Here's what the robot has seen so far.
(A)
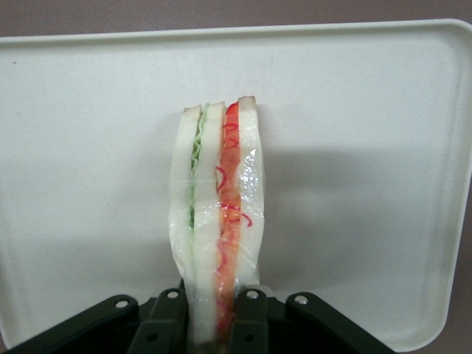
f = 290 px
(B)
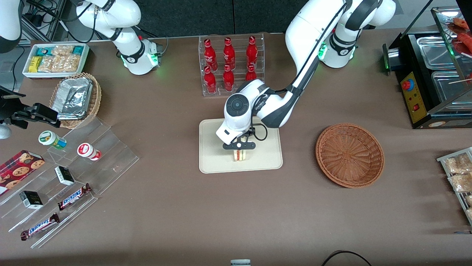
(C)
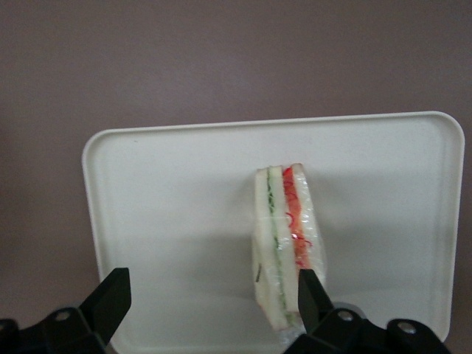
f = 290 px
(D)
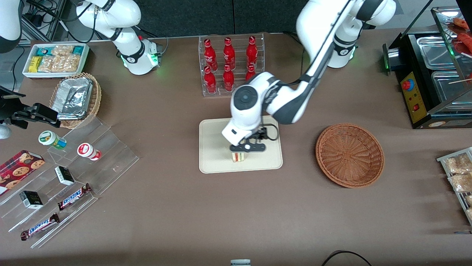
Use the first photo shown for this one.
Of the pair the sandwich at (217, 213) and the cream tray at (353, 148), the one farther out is the cream tray.
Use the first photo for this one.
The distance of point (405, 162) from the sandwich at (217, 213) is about 16 centimeters.
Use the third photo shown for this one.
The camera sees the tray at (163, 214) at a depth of 31 centimeters.
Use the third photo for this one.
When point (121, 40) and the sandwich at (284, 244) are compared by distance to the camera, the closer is the sandwich at (284, 244).
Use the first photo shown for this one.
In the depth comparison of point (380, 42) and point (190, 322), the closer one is point (190, 322).
